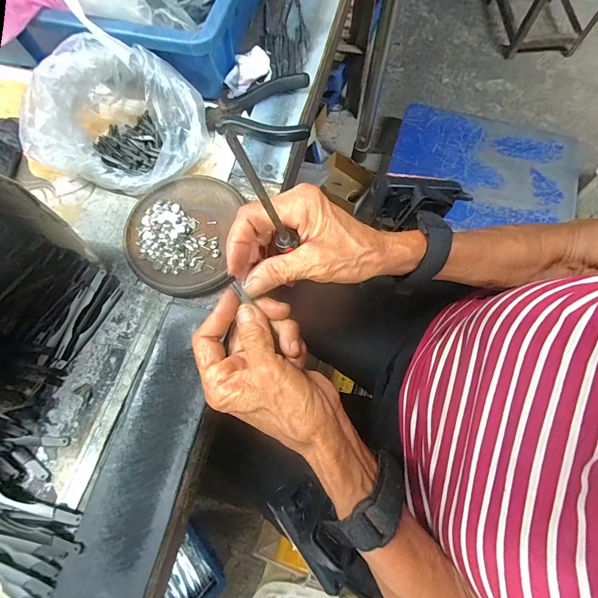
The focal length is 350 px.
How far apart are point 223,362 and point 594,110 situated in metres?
1.523

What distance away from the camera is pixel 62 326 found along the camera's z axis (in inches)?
11.12

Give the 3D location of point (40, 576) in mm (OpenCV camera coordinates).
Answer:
(-173, 186, 232)

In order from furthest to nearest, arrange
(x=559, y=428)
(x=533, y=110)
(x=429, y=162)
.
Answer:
(x=533, y=110), (x=429, y=162), (x=559, y=428)

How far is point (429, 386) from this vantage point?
11.88 inches

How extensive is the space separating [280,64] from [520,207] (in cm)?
80.4

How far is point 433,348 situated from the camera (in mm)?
323

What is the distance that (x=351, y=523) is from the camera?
207 mm

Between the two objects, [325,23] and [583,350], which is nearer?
[583,350]

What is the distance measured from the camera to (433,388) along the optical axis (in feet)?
0.973

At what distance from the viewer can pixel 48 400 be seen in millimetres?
280

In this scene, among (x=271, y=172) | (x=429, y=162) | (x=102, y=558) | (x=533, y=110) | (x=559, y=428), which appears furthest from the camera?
(x=533, y=110)

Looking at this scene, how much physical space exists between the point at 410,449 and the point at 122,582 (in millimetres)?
231

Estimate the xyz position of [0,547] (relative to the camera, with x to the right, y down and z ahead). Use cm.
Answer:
(-19.8, 16.5, 22.9)

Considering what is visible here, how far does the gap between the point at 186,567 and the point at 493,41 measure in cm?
185.8

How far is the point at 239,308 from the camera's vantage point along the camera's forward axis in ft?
0.777

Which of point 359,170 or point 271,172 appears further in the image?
point 359,170

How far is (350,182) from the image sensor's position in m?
1.098

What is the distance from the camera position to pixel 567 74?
120.5 centimetres

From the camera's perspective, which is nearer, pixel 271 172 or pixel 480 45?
pixel 271 172

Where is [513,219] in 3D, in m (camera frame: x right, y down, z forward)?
(0.561, -0.208, 0.900)

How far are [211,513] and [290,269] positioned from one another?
80.4 cm

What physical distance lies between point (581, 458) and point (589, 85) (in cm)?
154.4
